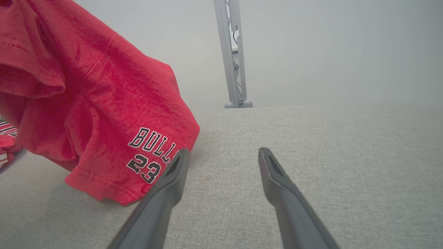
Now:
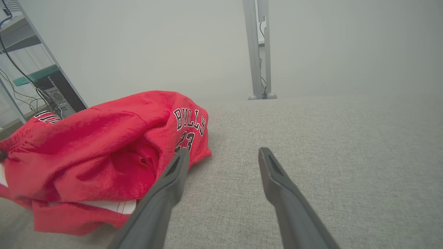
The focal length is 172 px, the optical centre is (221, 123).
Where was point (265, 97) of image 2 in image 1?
[241, 103]
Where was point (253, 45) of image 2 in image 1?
[226, 50]
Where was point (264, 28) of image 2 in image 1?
[237, 37]
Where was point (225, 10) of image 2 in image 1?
[198, 17]
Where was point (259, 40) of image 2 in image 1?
[233, 47]
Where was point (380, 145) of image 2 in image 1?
[336, 156]
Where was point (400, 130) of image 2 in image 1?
[356, 140]
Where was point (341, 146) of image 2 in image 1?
[300, 158]
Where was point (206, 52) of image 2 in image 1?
[181, 59]
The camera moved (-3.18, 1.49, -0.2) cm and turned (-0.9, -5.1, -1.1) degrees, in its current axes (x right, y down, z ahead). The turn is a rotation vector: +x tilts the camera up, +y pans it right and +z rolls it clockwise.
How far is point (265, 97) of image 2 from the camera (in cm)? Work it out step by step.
In image 1: (241, 103)
Lens distortion: small
Without the rotation = (241, 103) rotated by (0.9, 5.1, 1.1) degrees = (257, 100)
Parallax in x = 257 − 265 = -8 px, too small to triangulate
Estimated depth ≈ 70.6 cm
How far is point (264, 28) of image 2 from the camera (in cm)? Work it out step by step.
In image 1: (237, 37)
Lens distortion: small
Without the rotation = (237, 37) rotated by (0.9, 5.1, 1.1) degrees = (255, 33)
Parallax in x = 255 − 264 = -9 px, too small to triangulate
Estimated depth ≈ 57.1 cm
